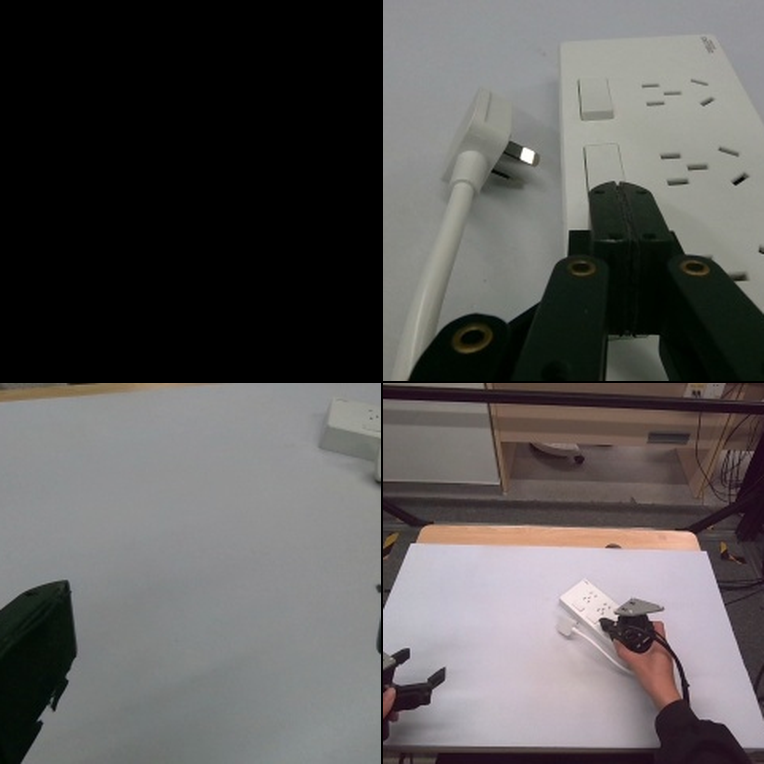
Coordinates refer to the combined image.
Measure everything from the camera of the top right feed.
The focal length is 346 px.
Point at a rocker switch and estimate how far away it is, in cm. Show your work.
Pixel: (605, 166)
Endpoints: (584, 168), (621, 164)
Size in pixels = √((621 − 584)² + (168 − 164)²) = 37 px
Real size ≈ 1.4 cm
Distance = focal length × real size / size in pixels = 346 × 1.4 / 37 = 13.1 cm
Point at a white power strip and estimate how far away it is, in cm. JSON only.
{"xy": [695, 149], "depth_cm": 13.4}
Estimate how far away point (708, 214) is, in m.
0.116
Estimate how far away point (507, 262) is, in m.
0.135
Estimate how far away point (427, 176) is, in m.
0.162
